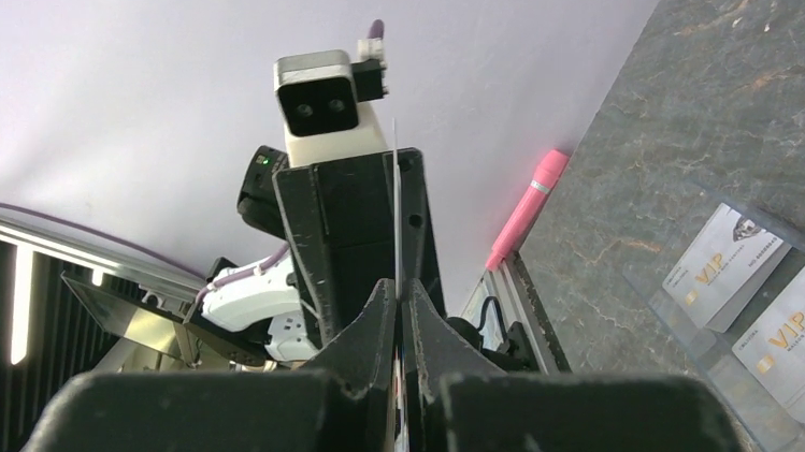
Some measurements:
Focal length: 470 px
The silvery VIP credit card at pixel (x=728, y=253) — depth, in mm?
Depth: 340 mm.

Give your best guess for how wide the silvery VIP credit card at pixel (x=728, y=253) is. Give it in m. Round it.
Something like 0.08 m.

